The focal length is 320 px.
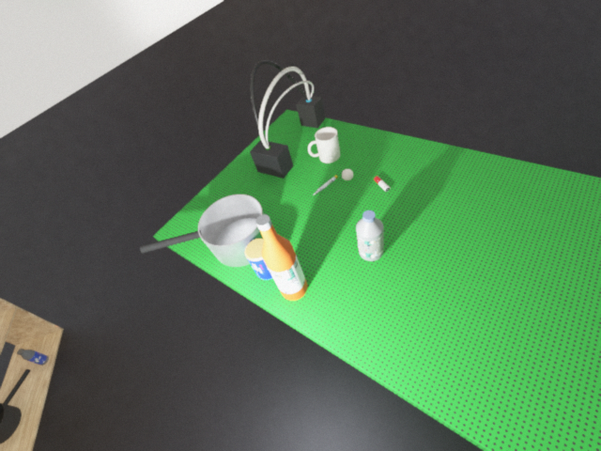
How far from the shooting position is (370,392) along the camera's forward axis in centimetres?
136.2

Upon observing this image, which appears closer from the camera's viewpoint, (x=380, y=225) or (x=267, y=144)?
(x=380, y=225)

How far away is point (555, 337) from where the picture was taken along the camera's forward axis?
697mm

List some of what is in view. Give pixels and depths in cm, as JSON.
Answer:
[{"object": "bottle", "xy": [370, 237], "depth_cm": 82.2}, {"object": "pot", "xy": [223, 229], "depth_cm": 109.4}, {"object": "mug", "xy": [328, 147], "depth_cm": 114.5}]

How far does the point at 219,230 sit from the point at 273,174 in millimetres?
299

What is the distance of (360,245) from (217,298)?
117.5 cm

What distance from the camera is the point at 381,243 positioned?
86.3 centimetres

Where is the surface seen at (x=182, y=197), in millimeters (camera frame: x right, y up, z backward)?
(-883, 208, -2419)

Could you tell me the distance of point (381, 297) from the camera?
2.737 feet

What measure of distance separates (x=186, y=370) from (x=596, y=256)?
1.638m

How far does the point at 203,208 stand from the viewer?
3.904 ft

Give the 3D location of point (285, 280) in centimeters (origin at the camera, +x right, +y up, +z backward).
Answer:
(-3.6, -13.6, -79.6)

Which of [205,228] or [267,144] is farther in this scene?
[267,144]

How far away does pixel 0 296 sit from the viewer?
2.169 meters

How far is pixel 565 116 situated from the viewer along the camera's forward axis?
6.962 ft

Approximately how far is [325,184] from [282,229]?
0.737 feet

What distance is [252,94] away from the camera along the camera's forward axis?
1051 mm

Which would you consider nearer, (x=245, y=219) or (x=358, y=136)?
(x=245, y=219)
